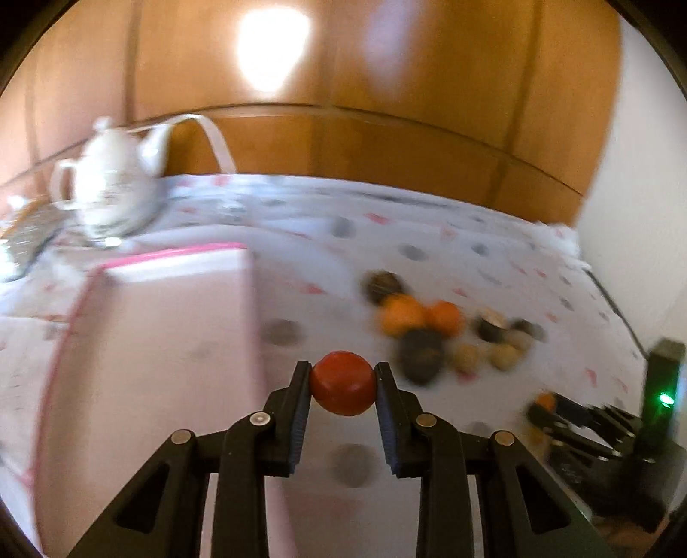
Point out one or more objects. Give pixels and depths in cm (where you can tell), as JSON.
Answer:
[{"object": "pink tray", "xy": [150, 343], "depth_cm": 18.1}, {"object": "white teapot", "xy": [107, 198]}, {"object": "red tomato", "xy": [342, 388], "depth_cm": 10.5}]

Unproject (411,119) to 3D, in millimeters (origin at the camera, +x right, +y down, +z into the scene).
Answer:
(128, -326, 385)

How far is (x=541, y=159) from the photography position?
0.423 metres

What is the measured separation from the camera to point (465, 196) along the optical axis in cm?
50.0

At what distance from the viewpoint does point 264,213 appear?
368 mm

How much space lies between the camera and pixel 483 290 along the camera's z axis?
1.049 ft

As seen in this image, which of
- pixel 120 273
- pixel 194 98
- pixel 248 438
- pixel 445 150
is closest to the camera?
pixel 248 438

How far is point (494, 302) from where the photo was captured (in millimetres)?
303

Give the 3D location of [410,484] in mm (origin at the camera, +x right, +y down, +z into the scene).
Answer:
(45, 122, 138)

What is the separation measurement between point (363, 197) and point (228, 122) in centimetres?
28.5

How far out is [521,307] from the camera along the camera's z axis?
30.7cm

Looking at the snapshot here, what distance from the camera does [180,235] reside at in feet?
0.918

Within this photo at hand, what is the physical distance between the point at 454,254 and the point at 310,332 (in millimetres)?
264

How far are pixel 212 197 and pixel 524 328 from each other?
49.0cm

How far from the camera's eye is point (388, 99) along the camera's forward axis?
357 mm

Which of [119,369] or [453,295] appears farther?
[453,295]

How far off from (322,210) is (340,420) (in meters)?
0.313

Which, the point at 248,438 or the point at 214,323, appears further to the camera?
the point at 214,323
